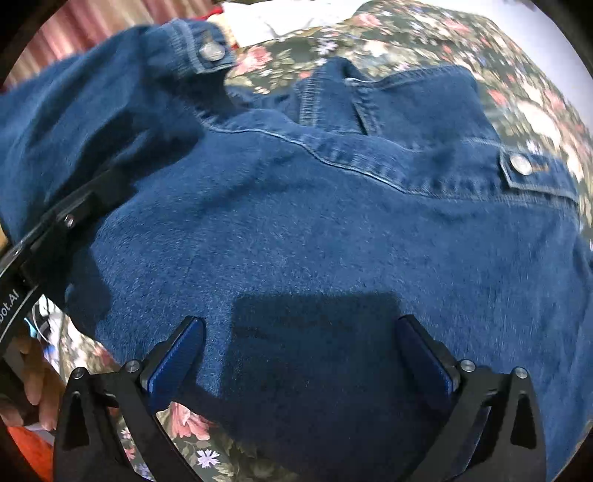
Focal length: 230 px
estimated 3D distance, the spot at 157,355 to the spot at 246,324:
2 inches
estimated depth of the spot at 473,165:
4 inches
the spot at 473,165 to the spot at 424,304 straight line:
4 inches
